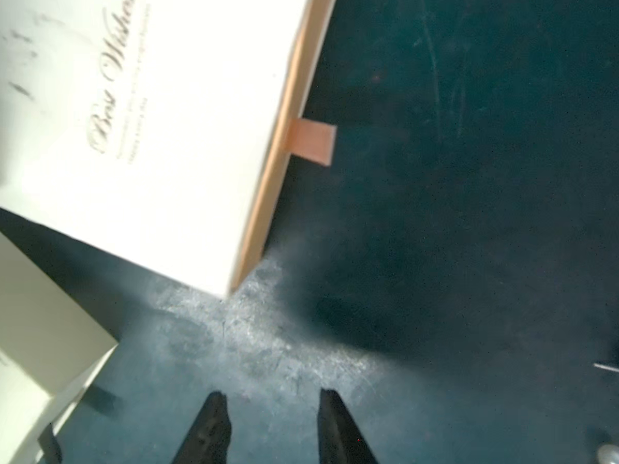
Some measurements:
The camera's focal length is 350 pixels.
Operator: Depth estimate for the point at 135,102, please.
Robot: The camera is 8.2 cm from the point at 135,102.
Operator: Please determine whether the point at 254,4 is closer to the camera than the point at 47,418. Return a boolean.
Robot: True
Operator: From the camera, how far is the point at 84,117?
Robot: That's 8.2 cm.
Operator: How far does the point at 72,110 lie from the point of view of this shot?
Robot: Maybe 8.2 cm.
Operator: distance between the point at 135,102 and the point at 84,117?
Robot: roughly 1.5 cm
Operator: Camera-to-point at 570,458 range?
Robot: Somewhere near 13.6 cm.
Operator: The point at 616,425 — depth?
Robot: 13.3 cm.
